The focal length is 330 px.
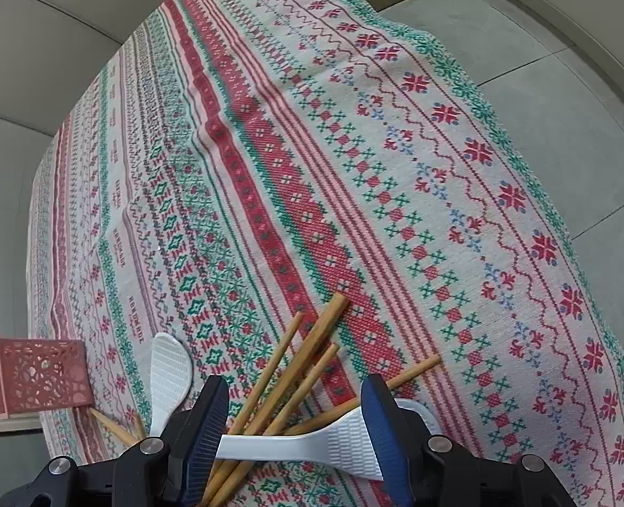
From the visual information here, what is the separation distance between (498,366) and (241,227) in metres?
0.17

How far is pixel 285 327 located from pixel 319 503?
0.349 feet

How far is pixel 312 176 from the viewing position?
188mm

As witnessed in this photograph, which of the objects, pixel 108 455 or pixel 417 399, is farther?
pixel 108 455

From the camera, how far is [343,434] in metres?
0.14

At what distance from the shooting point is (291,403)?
6.38 inches

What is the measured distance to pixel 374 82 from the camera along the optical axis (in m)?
0.18

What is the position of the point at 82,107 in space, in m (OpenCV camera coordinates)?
(-0.388, -0.272, 0.428)

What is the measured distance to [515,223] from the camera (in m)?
0.14

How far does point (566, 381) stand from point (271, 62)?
11.08 inches

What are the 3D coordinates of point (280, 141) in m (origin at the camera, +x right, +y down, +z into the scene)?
(-0.020, -0.073, 0.204)

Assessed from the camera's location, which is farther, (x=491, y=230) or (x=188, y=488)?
(x=491, y=230)

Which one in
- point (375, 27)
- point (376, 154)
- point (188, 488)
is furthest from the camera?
point (375, 27)

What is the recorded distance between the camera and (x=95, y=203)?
31.8cm

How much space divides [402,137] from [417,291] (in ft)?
0.28

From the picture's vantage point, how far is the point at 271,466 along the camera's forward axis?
0.536 feet

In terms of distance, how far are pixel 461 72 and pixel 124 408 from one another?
1.175 feet

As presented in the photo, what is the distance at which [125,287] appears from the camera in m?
0.25

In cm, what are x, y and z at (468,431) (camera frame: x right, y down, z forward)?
(7.6, 8.1, 12.5)

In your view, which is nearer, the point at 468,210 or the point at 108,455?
the point at 468,210

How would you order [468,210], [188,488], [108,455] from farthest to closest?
1. [108,455]
2. [468,210]
3. [188,488]

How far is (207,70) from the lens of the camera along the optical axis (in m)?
0.26

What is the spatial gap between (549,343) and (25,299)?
878mm
